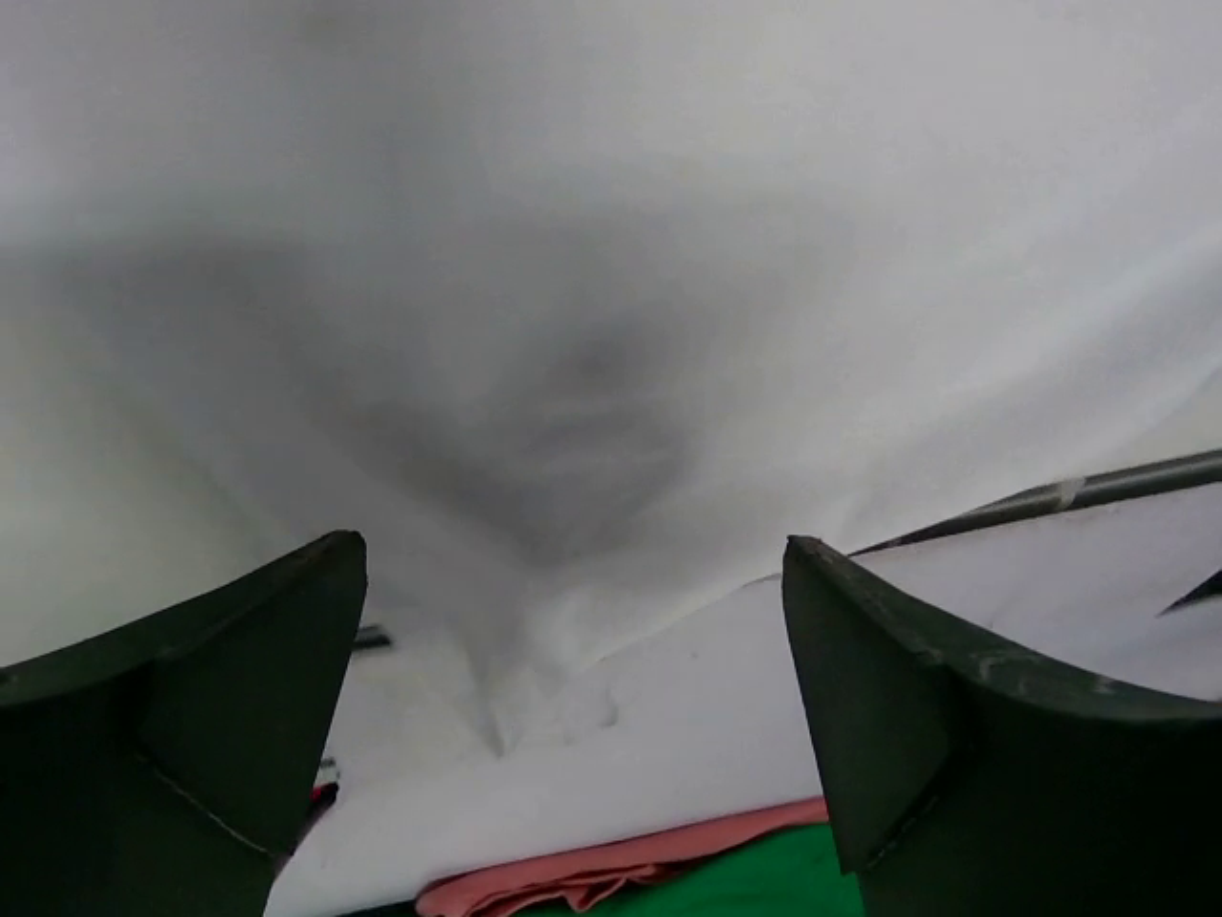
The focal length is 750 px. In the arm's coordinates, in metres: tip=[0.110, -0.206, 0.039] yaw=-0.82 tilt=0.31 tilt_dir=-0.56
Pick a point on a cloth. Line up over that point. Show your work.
Cloth: pixel (579, 877)
Going straight down, the gripper lands at: (534, 447)
Error right in the image ≈ 0.002 m
Error up in the image ≈ -0.338 m
Image right, in the arm's axes = (cos(yaw), sin(yaw)) = (cos(-0.82), sin(-0.82)) = (0.682, -0.731)
Image up, in the arm's axes = (-sin(yaw), cos(yaw)) = (0.731, 0.682)
Move = error right × image right + error up × image up = 0.002 × (0.682, -0.731) + (-0.338) × (0.731, 0.682) = (-0.246, -0.232) m
Target = tip + move = (0.110, -0.206) + (-0.246, -0.232) = (-0.136, -0.438) m
Length of the move = √((-0.246)² + (-0.232)²) = 0.338 m
Lined up to begin with (within 0.02 m)? 0.338 ≥ 0.02, so no
